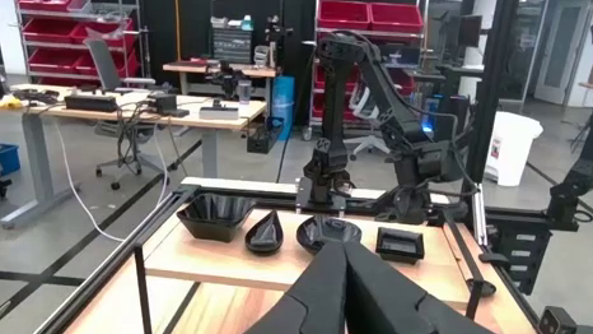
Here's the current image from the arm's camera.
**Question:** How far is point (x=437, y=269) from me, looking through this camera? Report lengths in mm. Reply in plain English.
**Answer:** The range from the camera to point (x=437, y=269) is 520 mm.

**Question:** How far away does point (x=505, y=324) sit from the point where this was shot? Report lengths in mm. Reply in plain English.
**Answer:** Point (x=505, y=324) appears at a camera distance of 650 mm.

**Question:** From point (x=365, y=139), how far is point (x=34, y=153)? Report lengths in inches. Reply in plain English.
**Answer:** The distance from point (x=365, y=139) to point (x=34, y=153) is 111.4 in.

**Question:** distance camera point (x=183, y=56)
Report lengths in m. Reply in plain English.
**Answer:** Looking through the camera, point (x=183, y=56) is about 4.032 m away.

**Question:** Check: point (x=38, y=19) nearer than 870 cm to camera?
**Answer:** Yes.

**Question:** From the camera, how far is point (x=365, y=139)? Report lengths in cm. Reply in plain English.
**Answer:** Point (x=365, y=139) lies at roughly 419.5 cm from the camera.

